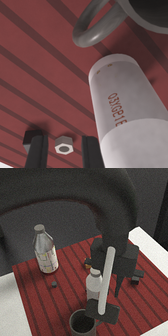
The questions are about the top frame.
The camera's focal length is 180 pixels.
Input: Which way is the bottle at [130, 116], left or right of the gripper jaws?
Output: right
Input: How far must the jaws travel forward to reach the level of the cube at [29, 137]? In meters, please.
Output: about 0.107 m
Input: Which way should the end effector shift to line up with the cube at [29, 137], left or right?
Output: left
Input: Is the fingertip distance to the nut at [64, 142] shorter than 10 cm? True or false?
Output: false
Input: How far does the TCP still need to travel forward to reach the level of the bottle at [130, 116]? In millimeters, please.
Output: about 28 mm
